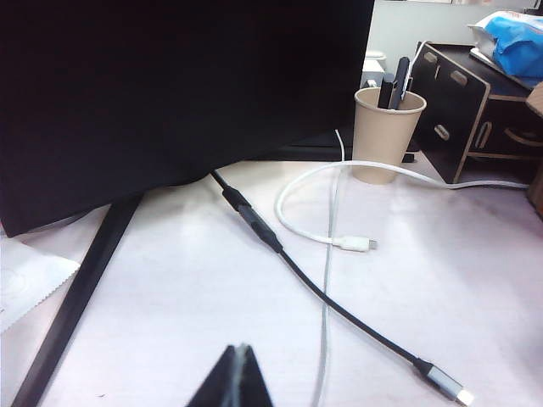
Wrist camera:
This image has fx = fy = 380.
Say whether pixel (240, 123) is located less than 0.2 meters from the camera that shot this. True or false? -> False
how far away is pixel (136, 103) from the camera in this shot
Tell me briefly. -> Around 0.287 meters.
Is it the case that pixel (97, 364) is closer to the camera than pixel (155, 166)? True or false? -> True
How far is pixel (414, 27) from where the picture was taken? Tell me briefly. -> Maybe 0.575 meters.
How far does pixel (280, 159) lie from the point of view of this shot? Tell me briefly. -> Depth: 0.484 meters.
Pixel (329, 369) — depth? Tell me briefly. -> Looks like 0.251 meters.
